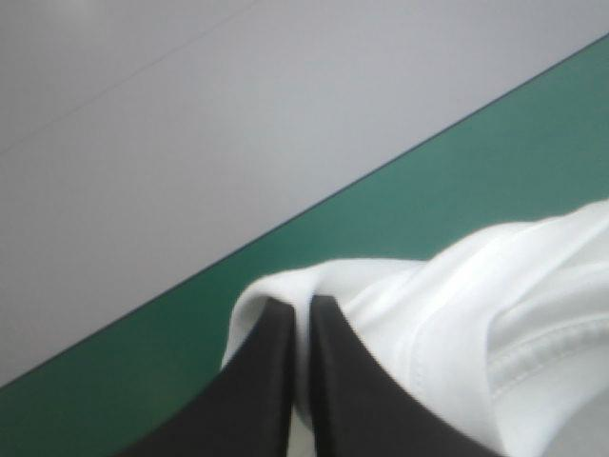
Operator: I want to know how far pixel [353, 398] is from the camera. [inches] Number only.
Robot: 2.9
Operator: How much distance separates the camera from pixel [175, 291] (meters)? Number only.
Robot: 0.396
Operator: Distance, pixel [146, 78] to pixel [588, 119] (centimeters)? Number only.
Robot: 46.0
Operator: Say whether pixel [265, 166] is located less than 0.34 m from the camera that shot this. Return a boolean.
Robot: false
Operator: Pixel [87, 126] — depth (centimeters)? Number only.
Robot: 55.4
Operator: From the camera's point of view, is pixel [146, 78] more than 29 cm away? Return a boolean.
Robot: true
